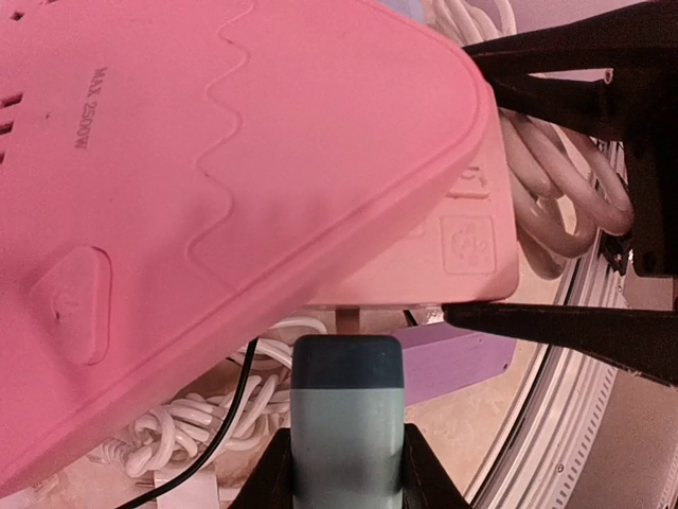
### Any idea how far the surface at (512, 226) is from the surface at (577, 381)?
41.5 centimeters

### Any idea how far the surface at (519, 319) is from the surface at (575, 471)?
43.9 centimeters

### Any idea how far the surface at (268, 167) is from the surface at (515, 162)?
7.4 centimeters

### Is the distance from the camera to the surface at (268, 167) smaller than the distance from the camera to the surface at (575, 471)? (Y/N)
Y

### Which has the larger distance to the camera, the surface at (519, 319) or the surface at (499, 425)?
the surface at (499, 425)

